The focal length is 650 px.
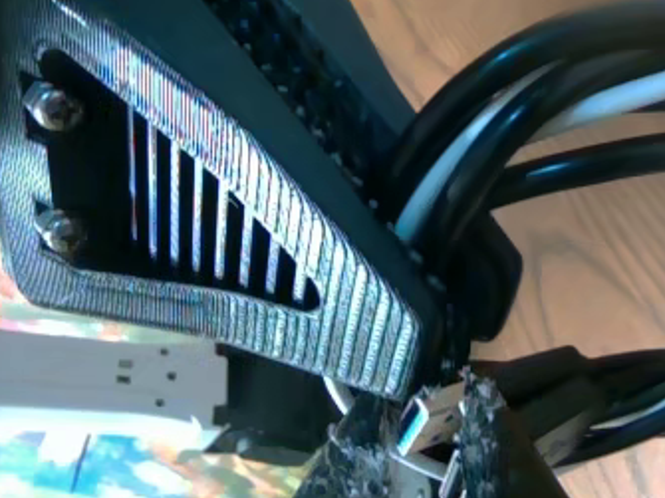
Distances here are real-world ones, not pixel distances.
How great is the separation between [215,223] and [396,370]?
3.1 centimetres

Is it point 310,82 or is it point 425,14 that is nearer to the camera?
point 310,82

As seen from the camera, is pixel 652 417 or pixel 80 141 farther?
pixel 652 417

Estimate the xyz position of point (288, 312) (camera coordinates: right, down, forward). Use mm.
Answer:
(-5, 8, 85)

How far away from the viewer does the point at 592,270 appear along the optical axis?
13.82 inches

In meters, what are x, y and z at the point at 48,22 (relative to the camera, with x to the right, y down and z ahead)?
(-0.034, -0.028, 0.081)

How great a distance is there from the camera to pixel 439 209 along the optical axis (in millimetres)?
76

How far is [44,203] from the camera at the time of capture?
0.327 ft

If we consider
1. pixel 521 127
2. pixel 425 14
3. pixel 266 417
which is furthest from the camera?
pixel 425 14

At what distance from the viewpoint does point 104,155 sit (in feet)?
0.31

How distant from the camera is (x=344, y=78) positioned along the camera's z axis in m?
0.09

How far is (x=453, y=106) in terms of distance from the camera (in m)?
0.07

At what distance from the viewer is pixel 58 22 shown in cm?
8.0

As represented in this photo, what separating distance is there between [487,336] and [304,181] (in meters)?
0.03

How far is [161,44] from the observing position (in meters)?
0.08

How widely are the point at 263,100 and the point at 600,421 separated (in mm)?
87

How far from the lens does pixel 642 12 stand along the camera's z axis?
0.229 ft

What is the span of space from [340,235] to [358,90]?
0.02 metres

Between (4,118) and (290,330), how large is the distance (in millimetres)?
51

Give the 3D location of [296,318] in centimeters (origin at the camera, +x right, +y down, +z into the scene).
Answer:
(-0.4, 0.9, 8.4)

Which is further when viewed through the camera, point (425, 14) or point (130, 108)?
point (425, 14)

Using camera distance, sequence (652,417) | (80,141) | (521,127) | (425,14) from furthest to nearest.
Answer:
(425,14)
(652,417)
(80,141)
(521,127)
